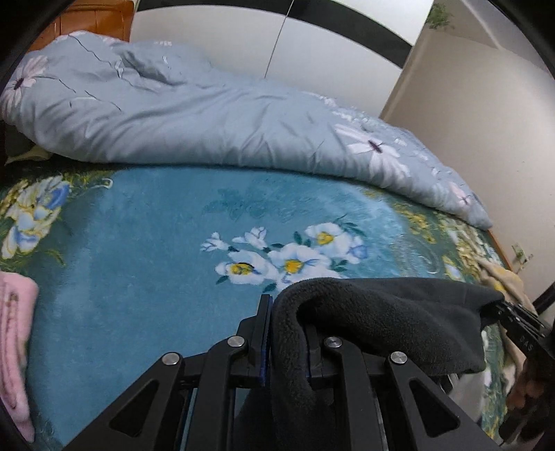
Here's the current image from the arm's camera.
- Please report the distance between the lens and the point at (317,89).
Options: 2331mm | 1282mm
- 1282mm
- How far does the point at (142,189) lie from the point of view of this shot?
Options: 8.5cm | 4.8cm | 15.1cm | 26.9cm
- 26.9cm
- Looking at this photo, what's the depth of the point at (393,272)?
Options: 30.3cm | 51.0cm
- 30.3cm
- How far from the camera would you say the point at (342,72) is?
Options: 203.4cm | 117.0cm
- 117.0cm
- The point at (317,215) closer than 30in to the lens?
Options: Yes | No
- Yes
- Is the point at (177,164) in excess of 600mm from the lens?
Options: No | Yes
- No
